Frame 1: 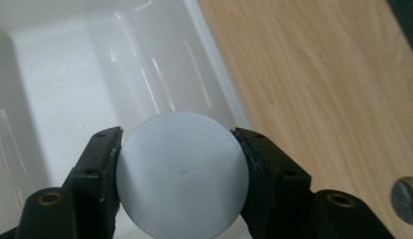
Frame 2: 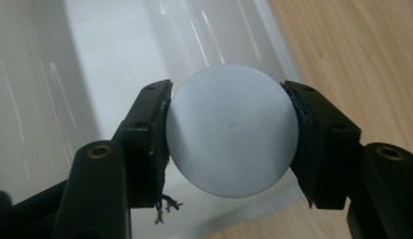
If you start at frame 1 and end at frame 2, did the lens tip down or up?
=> down
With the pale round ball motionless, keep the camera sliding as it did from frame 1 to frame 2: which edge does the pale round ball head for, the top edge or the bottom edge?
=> the top edge
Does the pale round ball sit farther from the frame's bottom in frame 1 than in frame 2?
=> no
